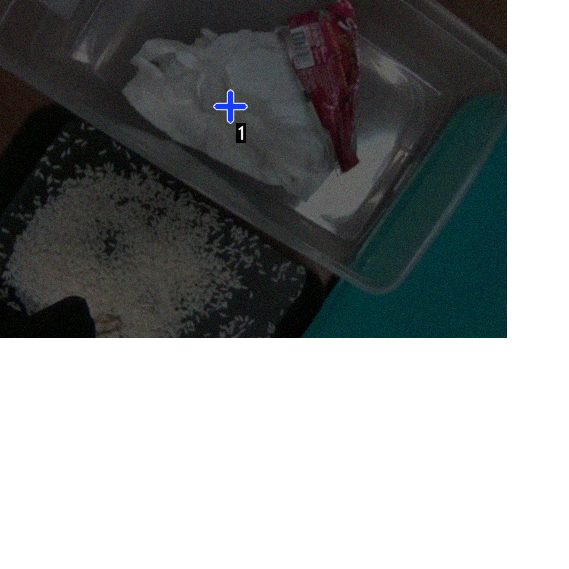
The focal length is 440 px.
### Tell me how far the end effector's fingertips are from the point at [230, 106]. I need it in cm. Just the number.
26.8

